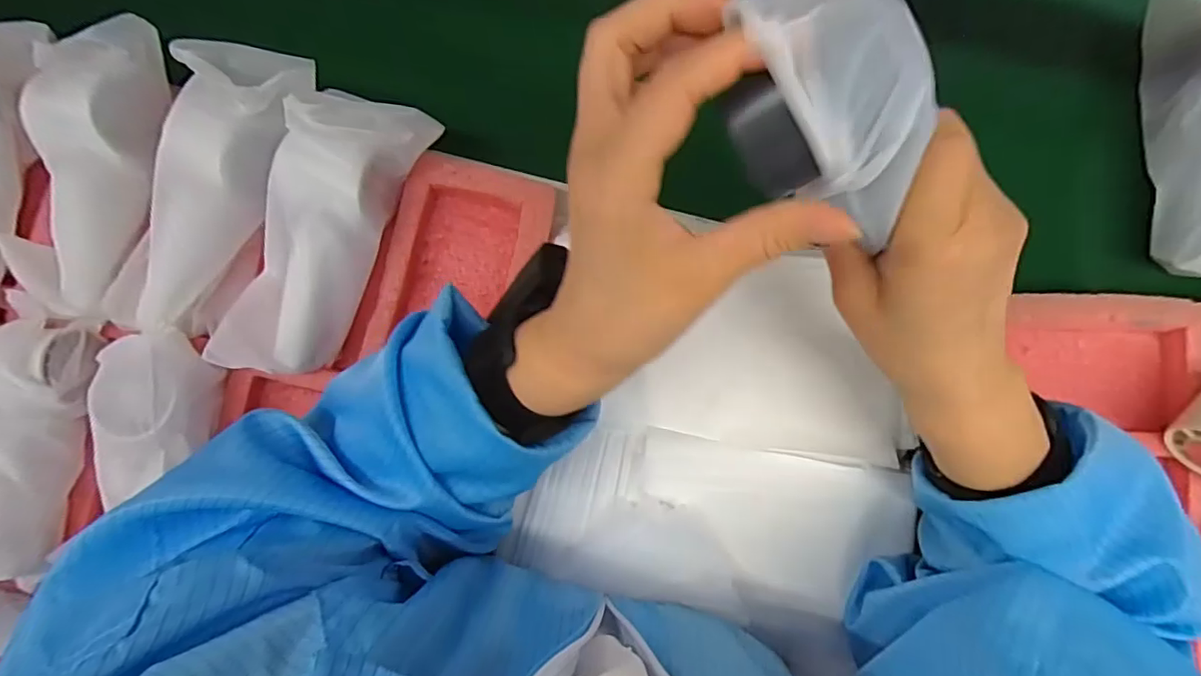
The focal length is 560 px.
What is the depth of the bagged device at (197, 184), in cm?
35.2
